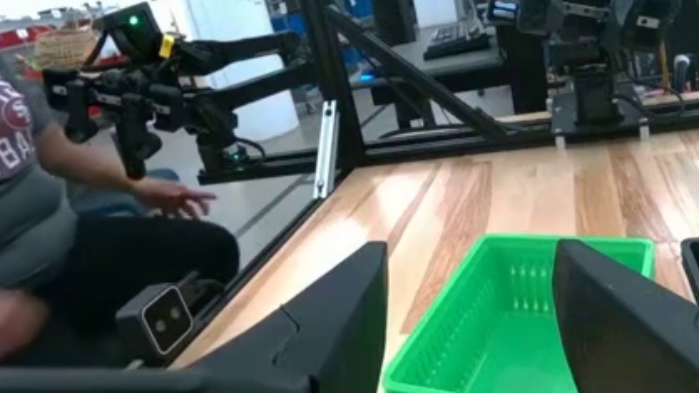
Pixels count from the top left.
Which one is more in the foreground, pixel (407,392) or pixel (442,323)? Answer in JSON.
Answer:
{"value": "pixel (407,392)"}
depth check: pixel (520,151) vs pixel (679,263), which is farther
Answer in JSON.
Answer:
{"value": "pixel (520,151)"}
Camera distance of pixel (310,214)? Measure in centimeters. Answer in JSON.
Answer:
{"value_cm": 65.9}
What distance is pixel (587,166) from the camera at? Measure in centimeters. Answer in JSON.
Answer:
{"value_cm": 57.3}
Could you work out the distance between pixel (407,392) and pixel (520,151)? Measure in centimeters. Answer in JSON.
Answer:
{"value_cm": 47.9}
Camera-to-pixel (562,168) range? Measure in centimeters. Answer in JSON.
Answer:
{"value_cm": 58.6}
